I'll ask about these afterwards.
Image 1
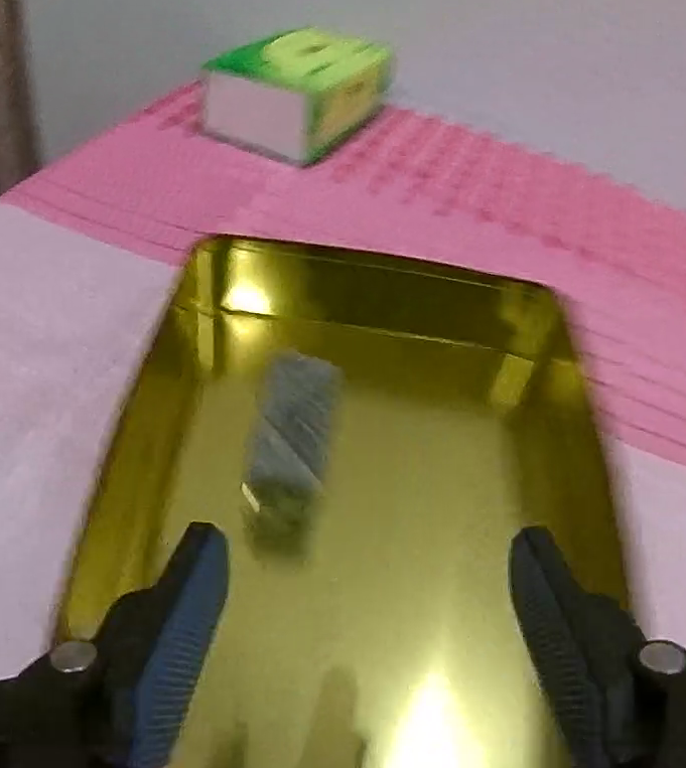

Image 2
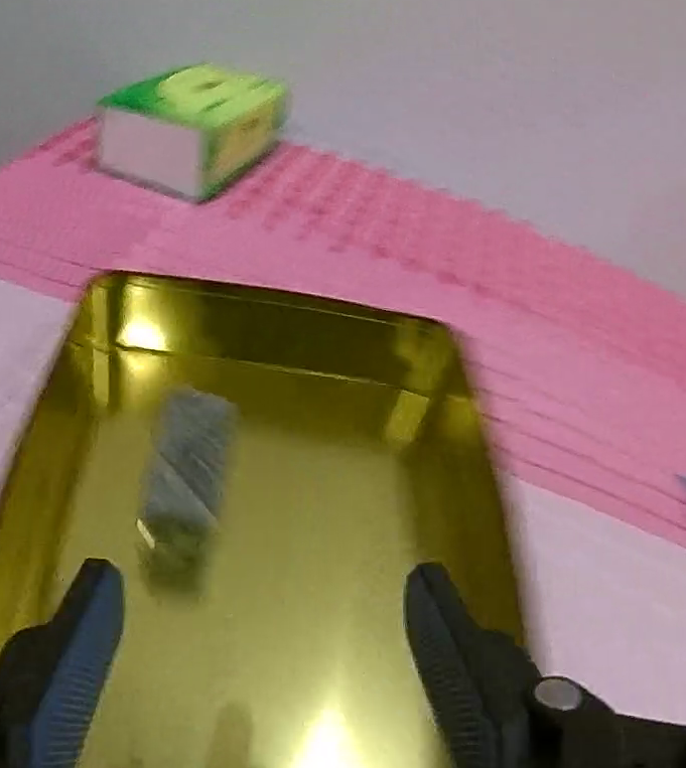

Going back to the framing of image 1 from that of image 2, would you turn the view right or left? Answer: left
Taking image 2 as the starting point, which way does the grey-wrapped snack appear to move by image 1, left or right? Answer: right
